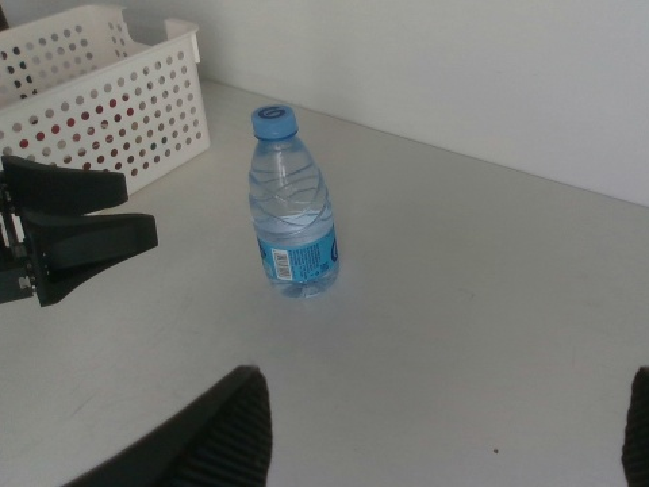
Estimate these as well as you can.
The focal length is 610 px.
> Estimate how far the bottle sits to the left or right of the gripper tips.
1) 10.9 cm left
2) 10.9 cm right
1
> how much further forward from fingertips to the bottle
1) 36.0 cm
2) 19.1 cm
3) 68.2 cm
1
